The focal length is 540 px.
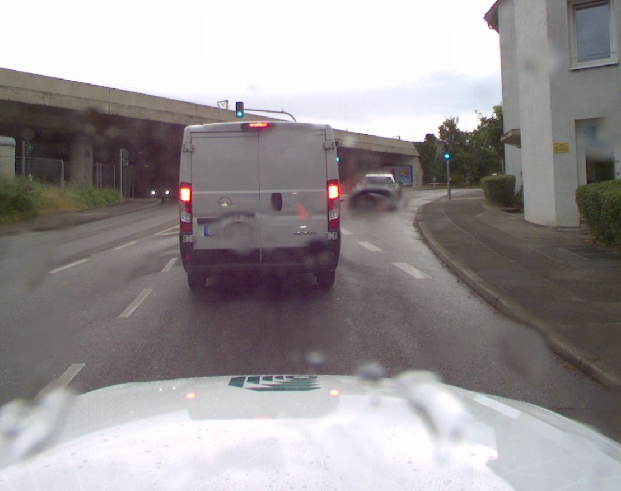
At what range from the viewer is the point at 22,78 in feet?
93.6

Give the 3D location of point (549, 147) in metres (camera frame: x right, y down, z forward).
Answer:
(5.53, -2.34, 13.06)

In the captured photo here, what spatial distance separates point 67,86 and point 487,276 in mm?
30333

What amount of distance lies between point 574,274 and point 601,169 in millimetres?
10143

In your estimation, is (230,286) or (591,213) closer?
(230,286)

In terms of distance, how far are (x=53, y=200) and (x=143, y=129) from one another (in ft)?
58.3

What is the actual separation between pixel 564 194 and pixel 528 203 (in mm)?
2585

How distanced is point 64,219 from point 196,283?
50.7ft

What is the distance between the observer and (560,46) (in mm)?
12397

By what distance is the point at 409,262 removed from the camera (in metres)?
9.79

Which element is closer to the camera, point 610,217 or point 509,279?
point 509,279

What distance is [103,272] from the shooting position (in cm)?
885

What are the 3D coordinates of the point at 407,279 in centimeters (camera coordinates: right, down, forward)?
(135, 43, 807)

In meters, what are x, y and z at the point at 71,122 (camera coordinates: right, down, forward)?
(-15.89, -8.02, 33.90)

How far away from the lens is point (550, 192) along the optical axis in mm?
13253

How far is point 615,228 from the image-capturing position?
32.0 feet

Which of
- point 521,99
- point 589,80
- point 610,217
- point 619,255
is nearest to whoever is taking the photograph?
point 619,255

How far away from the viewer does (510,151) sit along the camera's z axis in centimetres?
2666

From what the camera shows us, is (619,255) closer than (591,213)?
Yes

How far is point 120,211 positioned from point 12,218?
609cm

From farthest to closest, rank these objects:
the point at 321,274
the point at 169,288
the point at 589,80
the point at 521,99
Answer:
1. the point at 521,99
2. the point at 589,80
3. the point at 321,274
4. the point at 169,288

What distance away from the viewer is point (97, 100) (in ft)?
107

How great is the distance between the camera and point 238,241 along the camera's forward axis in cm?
677
